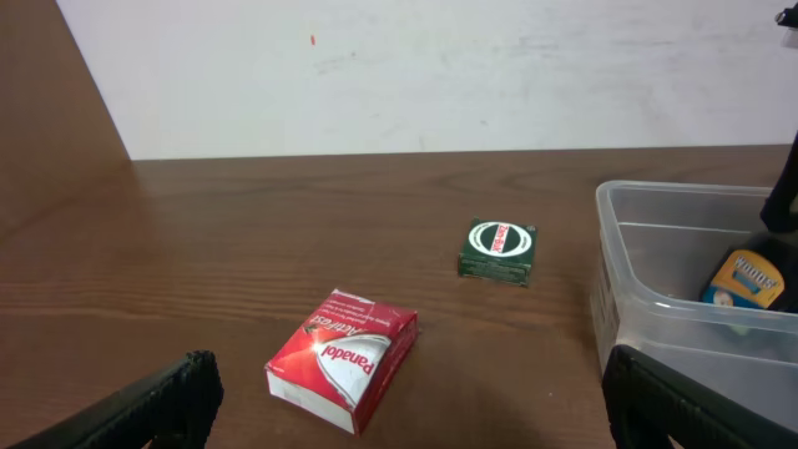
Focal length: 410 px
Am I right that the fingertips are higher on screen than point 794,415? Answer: Yes
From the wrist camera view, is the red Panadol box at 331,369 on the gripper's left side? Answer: Yes
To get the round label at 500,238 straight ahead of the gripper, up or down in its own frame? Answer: Down
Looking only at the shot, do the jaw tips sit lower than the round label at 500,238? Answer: Yes
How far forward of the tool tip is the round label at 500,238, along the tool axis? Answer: 25.6 cm
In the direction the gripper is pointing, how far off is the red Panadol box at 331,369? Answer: 11.6 cm
